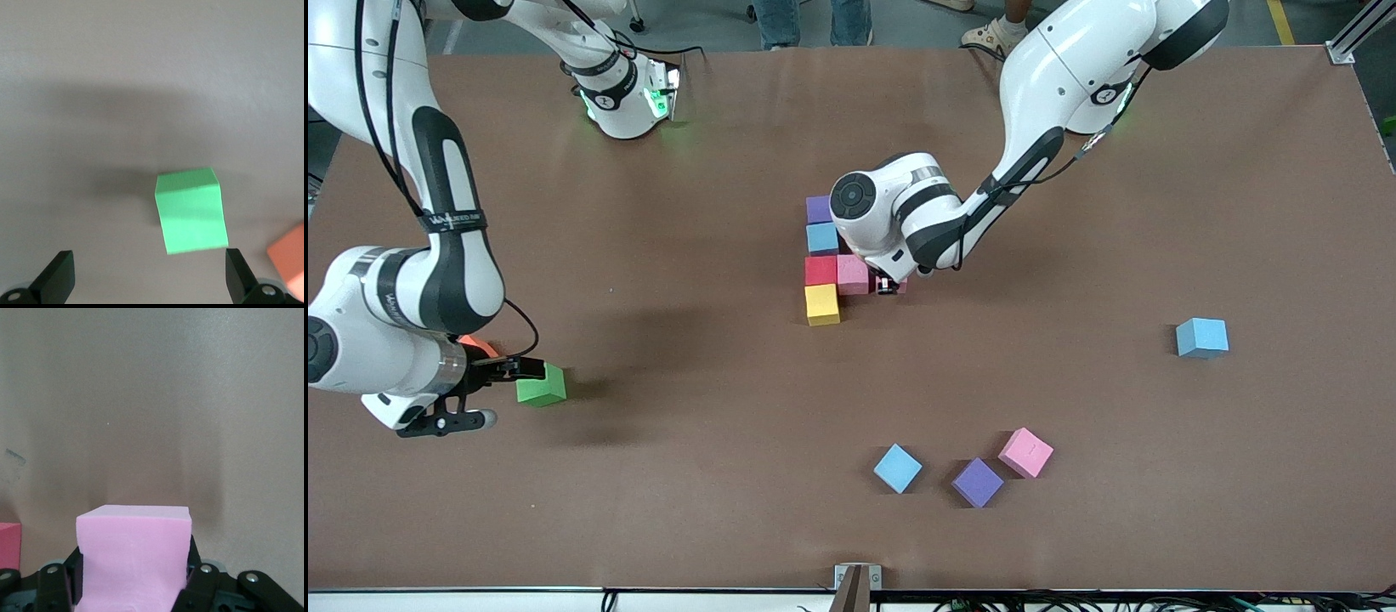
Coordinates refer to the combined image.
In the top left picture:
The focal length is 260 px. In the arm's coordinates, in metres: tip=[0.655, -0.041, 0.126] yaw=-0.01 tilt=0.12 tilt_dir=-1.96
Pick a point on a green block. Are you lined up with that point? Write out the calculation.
Green block: pixel (190, 210)
Spot straight below the gripper: (157, 206)
Offset right in the picture ≈ 0.031 m
Offset up in the picture ≈ -0.005 m
Picture right, in the arm's axes = (cos(yaw), sin(yaw)) = (cos(-0.01), sin(-0.01)) = (1.000, -0.010)
Picture up, in the arm's axes = (-sin(yaw), cos(yaw)) = (0.010, 1.000)
Move = offset right × picture right + offset up × picture up = 0.031 × (1.000, -0.010) + (-0.005) × (0.010, 1.000) = (0.031, -0.005) m
New position = tip + move = (0.655, -0.041) + (0.031, -0.005) = (0.686, -0.046) m
Length of the move = √(0.031² + (-0.005)²) = 0.031 m
Lined up (within 0.02 m)? 0.031 ≥ 0.02, so no
